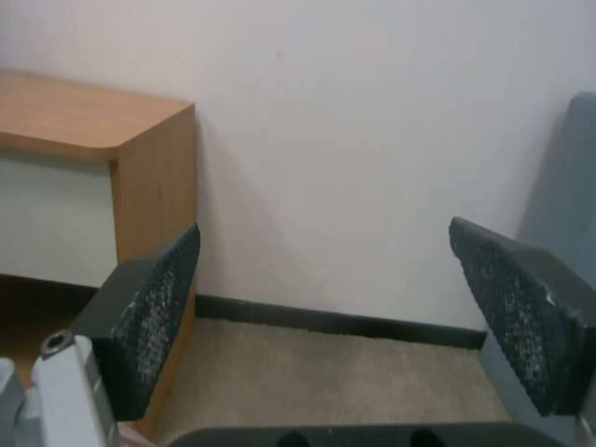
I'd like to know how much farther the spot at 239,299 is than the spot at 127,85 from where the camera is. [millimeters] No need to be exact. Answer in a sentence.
Along the optical axis, the spot at 239,299 is offset behind the spot at 127,85 by 177 mm.

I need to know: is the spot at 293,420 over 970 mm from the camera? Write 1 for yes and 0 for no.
0

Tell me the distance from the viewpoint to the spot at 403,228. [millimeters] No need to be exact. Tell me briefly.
The depth of the spot at 403,228 is 771 mm.

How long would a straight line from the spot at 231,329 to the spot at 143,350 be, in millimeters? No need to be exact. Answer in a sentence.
The straight-line distance between the spot at 231,329 and the spot at 143,350 is 766 mm.

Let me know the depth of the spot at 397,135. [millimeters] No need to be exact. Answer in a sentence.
Judging by eye, the spot at 397,135 is 696 mm from the camera.

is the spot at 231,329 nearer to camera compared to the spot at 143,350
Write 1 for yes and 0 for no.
0

